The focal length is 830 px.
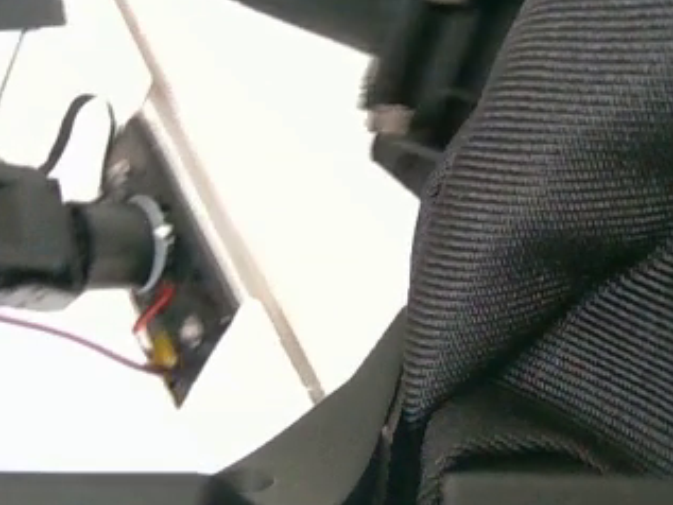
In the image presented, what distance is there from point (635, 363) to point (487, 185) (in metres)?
0.026

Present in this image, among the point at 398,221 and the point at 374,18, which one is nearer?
the point at 374,18

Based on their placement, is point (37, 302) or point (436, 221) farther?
point (37, 302)

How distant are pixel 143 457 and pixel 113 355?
3.21 inches

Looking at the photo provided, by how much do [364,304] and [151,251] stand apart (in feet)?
0.644

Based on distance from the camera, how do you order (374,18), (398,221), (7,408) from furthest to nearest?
1. (7,408)
2. (398,221)
3. (374,18)

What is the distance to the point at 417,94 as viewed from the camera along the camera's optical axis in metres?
0.277

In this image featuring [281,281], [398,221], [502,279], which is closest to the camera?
[502,279]

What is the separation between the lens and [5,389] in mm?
878

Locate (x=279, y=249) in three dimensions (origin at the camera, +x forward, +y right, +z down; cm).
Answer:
(50.8, -3.2, -0.2)

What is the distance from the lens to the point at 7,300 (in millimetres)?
520

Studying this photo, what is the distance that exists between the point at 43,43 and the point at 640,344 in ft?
2.600

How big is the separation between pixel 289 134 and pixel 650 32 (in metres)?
0.426

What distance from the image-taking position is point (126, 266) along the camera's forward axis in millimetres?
574

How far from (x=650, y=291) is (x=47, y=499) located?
6.7cm

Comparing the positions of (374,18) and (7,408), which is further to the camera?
(7,408)

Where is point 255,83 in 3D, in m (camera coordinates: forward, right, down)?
(0.527, -0.048, -0.105)

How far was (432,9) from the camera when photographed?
264mm

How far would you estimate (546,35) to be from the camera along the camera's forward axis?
0.089m

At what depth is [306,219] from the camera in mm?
486

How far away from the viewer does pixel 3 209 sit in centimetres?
50.5

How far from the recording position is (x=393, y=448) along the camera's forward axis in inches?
3.40

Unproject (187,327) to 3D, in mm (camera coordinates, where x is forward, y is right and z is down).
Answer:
(583, -97, 50)
